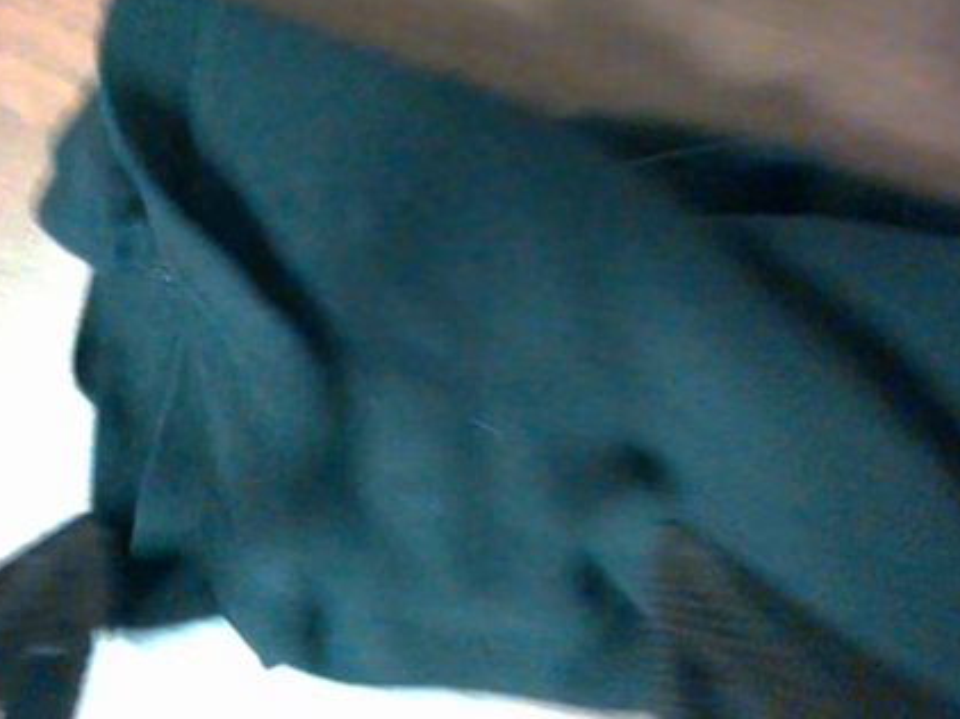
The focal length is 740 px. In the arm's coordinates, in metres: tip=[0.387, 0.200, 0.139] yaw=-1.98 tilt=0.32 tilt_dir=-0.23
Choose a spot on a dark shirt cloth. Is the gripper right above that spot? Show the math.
Dark shirt cloth: at (499, 342)
Spot straight below the gripper: (405, 370)
Gap right in the picture ~ 0.029 m
Gap up in the picture ~ 0.009 m
Picture right, in the arm's axes = (cos(yaw), sin(yaw)) = (cos(-1.98), sin(-1.98)) = (-0.398, -0.917)
Picture up, in the arm's axes = (-sin(yaw), cos(yaw)) = (0.917, -0.398)
Move = gap right * picture right + gap up * picture up = 0.029 * (-0.398, -0.917) + 0.009 * (0.917, -0.398) = (-0.003, -0.030) m
New position = tip + move = (0.387, 0.200) + (-0.003, -0.030) = (0.384, 0.170) m
Distance to move = sqrt((-0.003)**2 + (-0.030)**2) = 0.030 m
Lined up (within 0.02 m)? 0.030 >= 0.02, so no
